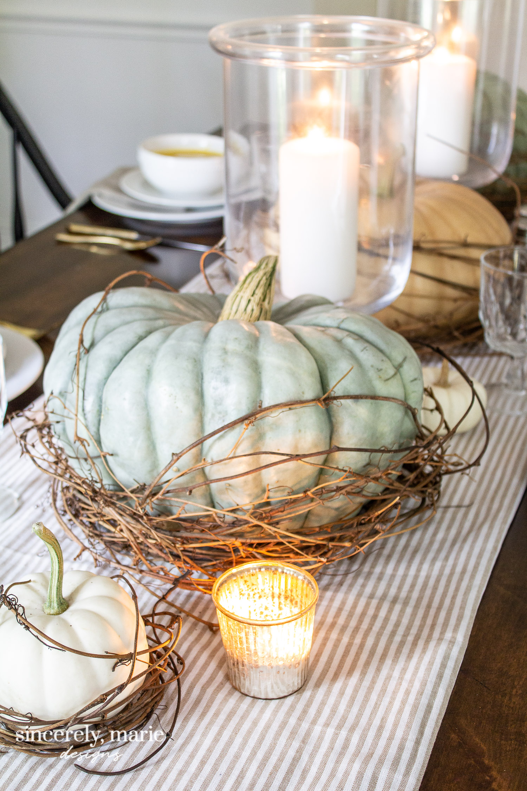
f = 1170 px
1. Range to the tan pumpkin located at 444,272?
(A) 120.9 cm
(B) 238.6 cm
(A)
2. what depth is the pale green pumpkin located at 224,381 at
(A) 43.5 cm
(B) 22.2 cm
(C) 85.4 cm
(C)
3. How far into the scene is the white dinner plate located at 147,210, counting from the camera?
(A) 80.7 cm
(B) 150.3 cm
(B)
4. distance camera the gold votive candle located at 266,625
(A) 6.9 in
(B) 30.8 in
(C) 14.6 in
(B)
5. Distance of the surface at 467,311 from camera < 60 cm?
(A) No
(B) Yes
(A)
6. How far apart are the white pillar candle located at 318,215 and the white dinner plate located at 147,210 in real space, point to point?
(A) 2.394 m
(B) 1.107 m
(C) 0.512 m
(C)
